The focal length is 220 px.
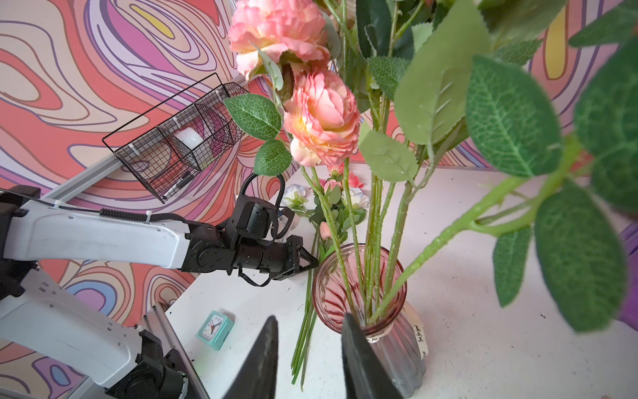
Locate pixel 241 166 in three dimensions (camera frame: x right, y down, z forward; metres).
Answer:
(-0.240, -0.114, 0.830)

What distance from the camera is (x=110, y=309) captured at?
61.2 centimetres

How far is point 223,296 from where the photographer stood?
59.5 centimetres

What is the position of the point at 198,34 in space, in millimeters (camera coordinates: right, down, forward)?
(-320, -462, 668)

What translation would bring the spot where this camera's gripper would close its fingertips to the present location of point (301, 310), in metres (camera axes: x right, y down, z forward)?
(-0.008, 0.173, 0.381)

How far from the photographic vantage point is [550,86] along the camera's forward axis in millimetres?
428

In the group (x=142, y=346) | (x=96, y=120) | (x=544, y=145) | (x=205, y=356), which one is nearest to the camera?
(x=544, y=145)

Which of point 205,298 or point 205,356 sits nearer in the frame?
point 205,356

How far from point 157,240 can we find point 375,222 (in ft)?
0.98

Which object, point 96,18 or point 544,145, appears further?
point 96,18

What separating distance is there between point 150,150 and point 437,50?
70.0 cm

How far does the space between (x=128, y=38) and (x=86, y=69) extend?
4.84 inches

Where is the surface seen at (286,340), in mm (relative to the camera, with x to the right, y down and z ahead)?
(-37, 263, 443)

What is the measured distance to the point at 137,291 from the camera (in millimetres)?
650

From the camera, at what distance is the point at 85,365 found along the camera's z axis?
31.8 cm

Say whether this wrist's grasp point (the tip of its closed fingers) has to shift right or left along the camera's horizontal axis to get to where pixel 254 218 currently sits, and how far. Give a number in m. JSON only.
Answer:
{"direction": "left", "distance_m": 0.089}

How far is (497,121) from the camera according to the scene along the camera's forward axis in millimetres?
78

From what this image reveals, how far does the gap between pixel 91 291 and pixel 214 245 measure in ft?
1.59

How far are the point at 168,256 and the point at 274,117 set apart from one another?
0.853 ft

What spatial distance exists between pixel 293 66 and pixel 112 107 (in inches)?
24.58

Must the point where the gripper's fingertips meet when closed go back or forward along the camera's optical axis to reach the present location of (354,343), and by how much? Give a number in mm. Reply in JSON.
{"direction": "back", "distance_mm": 20}

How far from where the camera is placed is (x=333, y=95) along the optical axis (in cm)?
17.1

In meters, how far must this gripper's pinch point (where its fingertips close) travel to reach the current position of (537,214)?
0.09

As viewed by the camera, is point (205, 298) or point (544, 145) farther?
point (205, 298)

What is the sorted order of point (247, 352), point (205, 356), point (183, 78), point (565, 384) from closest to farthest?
point (565, 384), point (247, 352), point (205, 356), point (183, 78)

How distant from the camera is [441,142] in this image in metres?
0.16

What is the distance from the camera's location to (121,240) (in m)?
0.30
